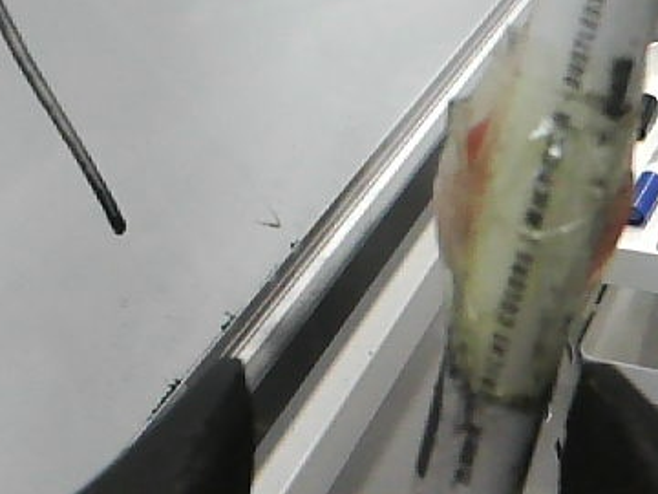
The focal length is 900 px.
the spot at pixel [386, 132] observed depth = 319 mm
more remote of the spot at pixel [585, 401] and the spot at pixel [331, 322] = the spot at pixel [331, 322]
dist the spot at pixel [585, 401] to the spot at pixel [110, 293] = 152 mm
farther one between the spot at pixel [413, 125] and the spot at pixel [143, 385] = the spot at pixel [413, 125]
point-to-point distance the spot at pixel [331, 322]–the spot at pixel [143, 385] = 82 mm
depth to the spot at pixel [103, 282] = 228 mm
